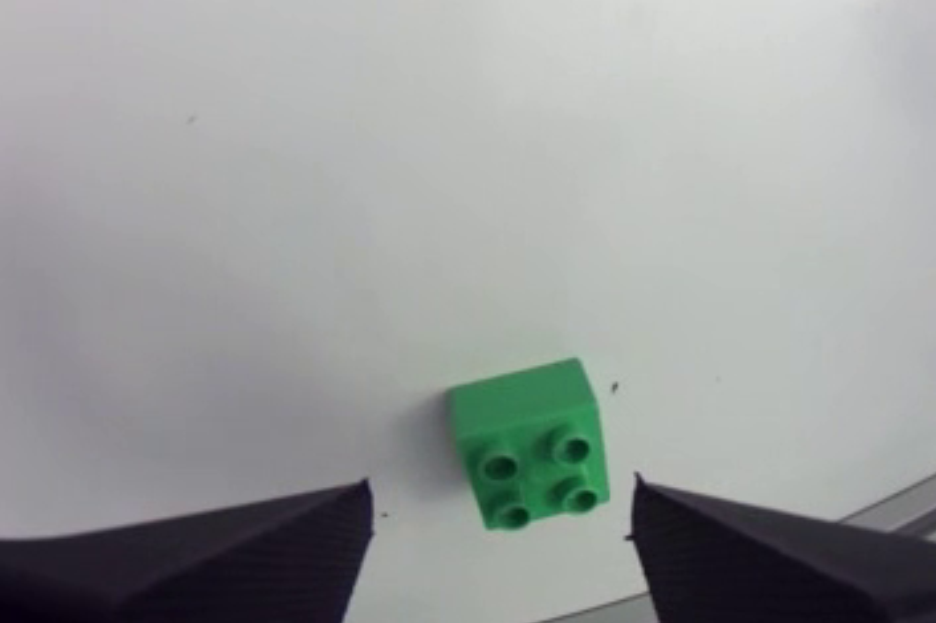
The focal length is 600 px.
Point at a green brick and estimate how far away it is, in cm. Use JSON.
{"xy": [521, 414], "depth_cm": 13.0}
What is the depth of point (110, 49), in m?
0.093
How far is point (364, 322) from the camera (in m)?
0.132
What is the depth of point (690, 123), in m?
0.117
